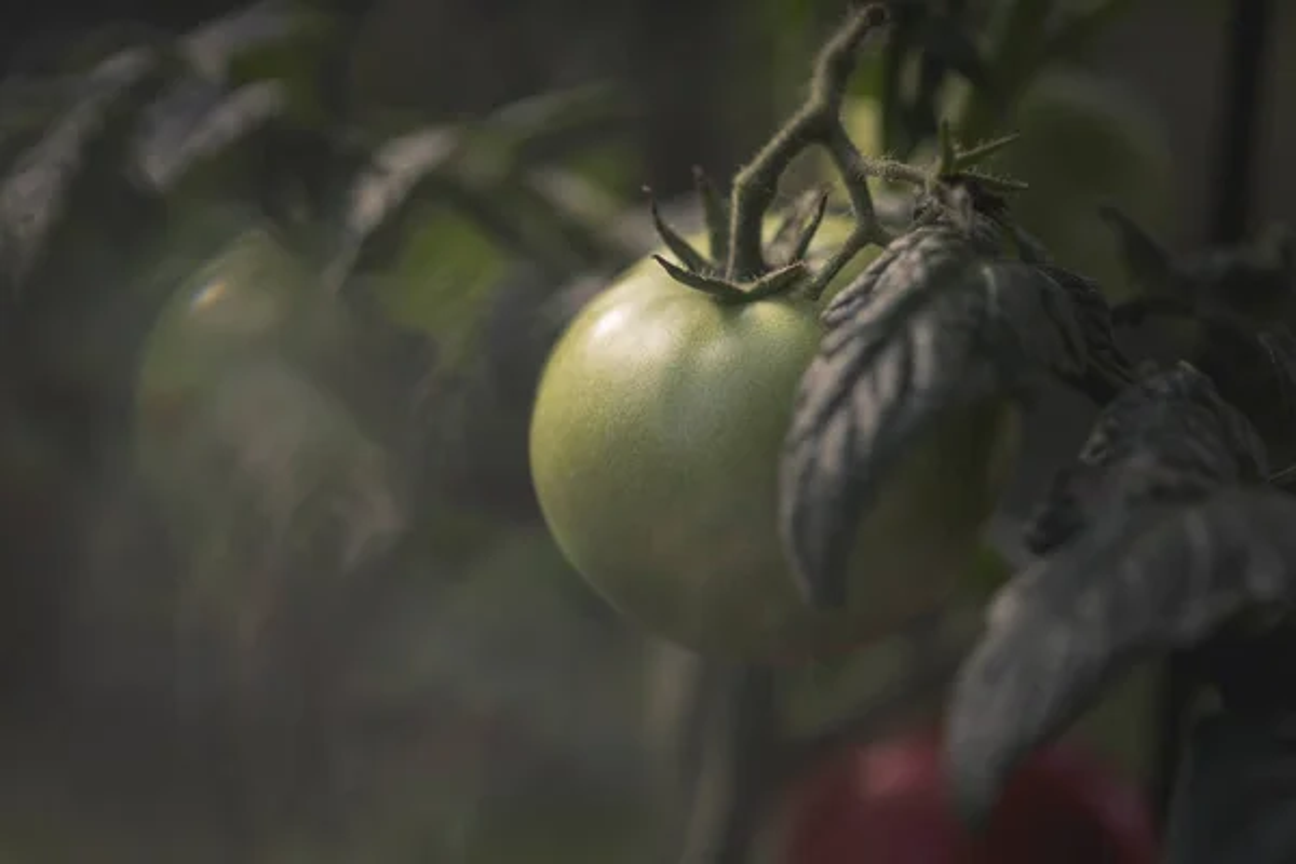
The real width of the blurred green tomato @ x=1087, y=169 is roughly 0.05 m.
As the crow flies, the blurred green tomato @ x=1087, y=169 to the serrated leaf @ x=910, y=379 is 0.23 m.
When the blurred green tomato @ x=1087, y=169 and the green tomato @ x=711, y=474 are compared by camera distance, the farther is the blurred green tomato.
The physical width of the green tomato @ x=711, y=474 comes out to 0.07 m.
